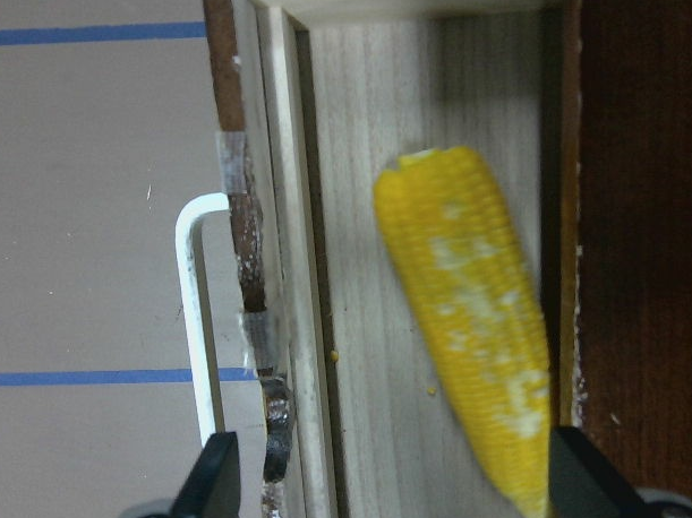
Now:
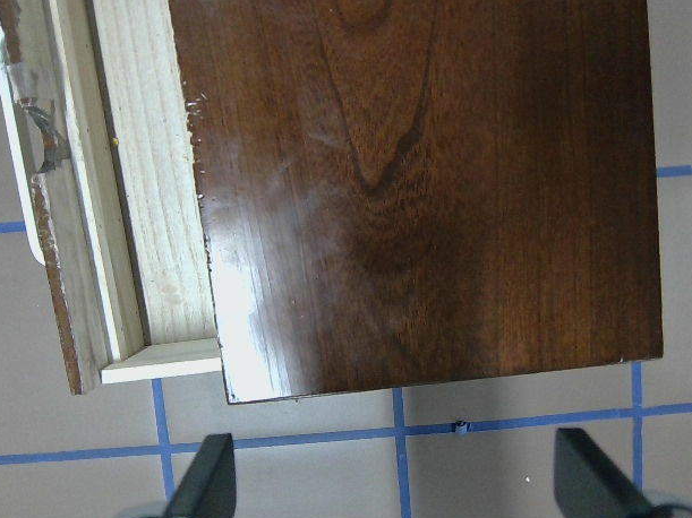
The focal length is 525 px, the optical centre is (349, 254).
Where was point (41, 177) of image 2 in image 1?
[278, 487]
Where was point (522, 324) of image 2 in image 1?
out of view
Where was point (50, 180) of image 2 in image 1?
[286, 486]
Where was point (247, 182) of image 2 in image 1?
out of view
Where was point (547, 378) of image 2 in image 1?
out of view
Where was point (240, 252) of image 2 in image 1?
out of view
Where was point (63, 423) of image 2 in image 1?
out of view
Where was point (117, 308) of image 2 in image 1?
out of view
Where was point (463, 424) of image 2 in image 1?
out of view
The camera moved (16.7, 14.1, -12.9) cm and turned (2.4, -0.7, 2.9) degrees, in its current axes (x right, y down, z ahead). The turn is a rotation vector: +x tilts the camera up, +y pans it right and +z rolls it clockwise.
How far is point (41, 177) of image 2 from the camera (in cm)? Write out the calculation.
Match in image 1: (278, 487)
Lens distortion: small
Corrected for the turn = (278, 487) rotated by (-2.4, 0.7, -2.9) degrees = (296, 517)
Parallax in y = 517 − 177 = 340 px
Pixels from centre = 517 − 254 = 263 px
Depth = (focal length × move down − pixels from centre × move ahead) / parallax = (525 × 14.1 − 263 × (-12.9)) / 340 = (7402.5 − (-3392.7)) / 340 = 10795.2 / 340 = 31.8 cm
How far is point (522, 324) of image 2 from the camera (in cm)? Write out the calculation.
Match in image 1: out of view, so can't triangulate
Depth ≈ 30.5 cm
